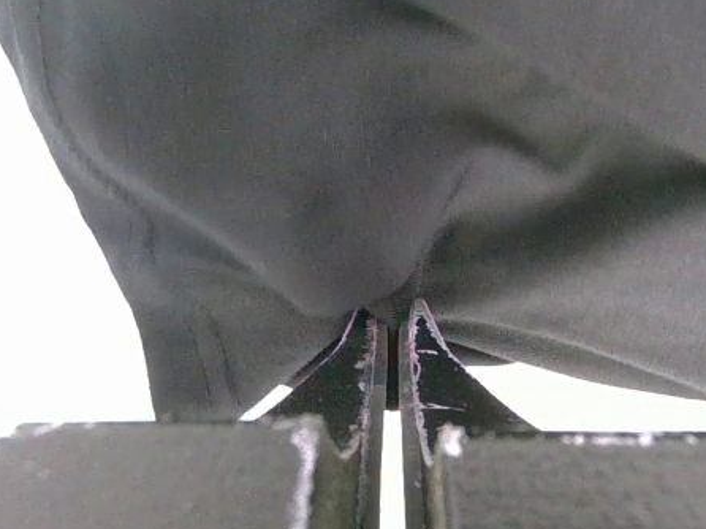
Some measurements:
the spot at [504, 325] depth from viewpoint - 14.4cm
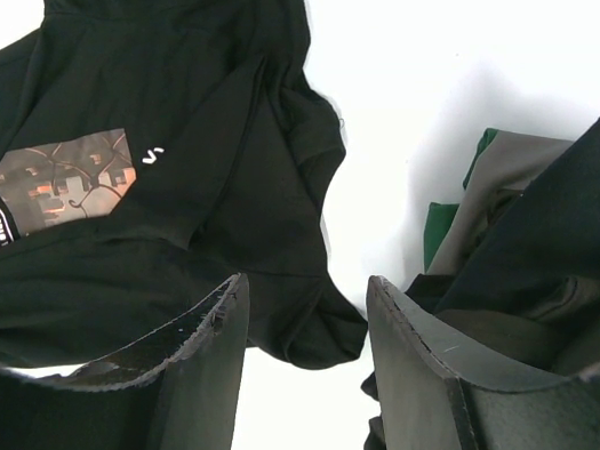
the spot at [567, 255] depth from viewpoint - 20.8cm
